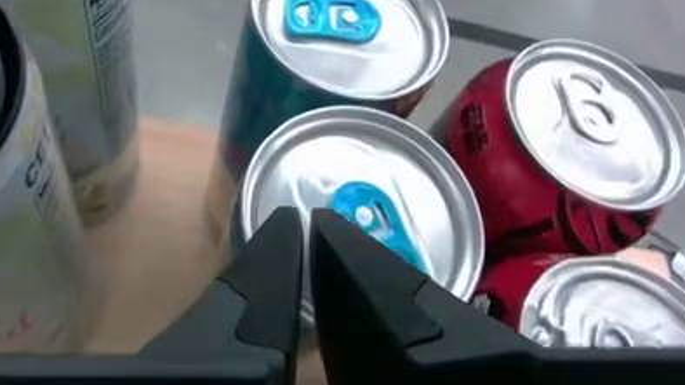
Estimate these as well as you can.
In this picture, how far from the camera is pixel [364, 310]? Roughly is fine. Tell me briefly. 7 cm from the camera.
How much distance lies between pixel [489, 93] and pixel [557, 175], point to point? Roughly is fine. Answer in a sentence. That's roughly 3 cm.
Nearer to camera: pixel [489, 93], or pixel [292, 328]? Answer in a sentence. The closer one is pixel [292, 328].
